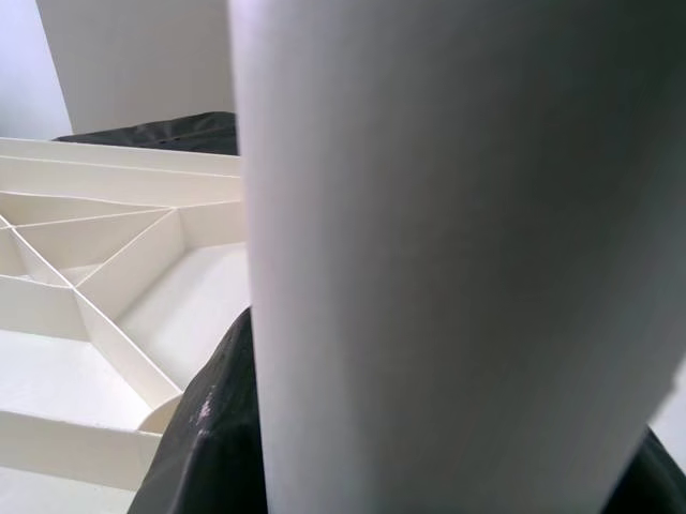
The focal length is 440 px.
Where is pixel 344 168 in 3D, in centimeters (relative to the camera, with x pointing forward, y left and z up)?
(4.4, 0.0, 0.9)

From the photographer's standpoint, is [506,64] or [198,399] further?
[198,399]

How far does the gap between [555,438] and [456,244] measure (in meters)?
0.030

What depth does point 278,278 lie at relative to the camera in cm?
5.4

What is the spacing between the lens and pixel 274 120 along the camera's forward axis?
4.6 cm

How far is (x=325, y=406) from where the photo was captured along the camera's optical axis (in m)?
0.055

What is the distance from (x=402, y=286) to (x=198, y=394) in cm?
3.8

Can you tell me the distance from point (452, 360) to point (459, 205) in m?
0.018

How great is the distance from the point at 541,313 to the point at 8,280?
297 mm

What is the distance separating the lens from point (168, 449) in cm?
6.1

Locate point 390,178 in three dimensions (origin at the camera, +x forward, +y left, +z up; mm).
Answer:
(43, -5, 8)

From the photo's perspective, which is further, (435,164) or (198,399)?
(198,399)

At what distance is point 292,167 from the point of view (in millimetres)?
47

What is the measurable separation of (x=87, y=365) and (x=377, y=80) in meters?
0.265

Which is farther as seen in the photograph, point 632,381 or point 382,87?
point 632,381

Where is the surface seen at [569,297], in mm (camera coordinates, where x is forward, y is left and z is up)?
(46, -25, -5)

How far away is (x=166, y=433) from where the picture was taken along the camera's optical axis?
0.064m

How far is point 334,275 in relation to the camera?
1.90 inches

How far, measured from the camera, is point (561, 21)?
38 mm

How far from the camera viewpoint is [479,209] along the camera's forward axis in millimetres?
43

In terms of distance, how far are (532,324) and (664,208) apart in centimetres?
1.8
